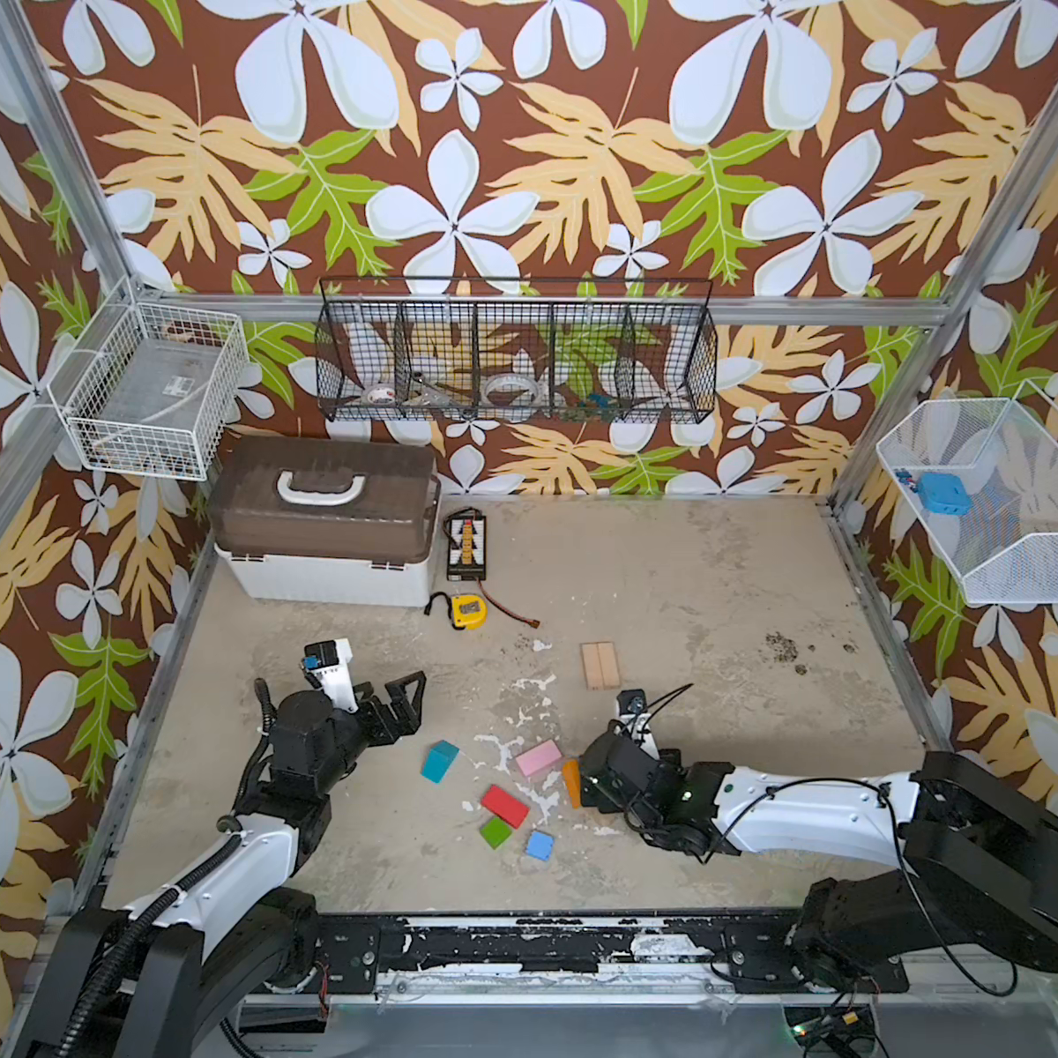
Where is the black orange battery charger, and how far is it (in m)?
(465, 535), 1.151 m
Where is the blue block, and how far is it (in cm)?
(541, 845), 83.1 cm
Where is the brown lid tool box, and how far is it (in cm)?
(294, 518), 91.6 cm
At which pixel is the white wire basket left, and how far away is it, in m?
(151, 390), 0.869 m
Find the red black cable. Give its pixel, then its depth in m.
(535, 623), 1.055 m
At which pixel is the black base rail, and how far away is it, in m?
(340, 952), 0.752 m
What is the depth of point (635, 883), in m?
0.812
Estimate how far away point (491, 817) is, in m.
0.861
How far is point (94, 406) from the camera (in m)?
0.826
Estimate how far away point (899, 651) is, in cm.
108.2
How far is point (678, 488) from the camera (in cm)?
125.3
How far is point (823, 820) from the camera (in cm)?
51.8
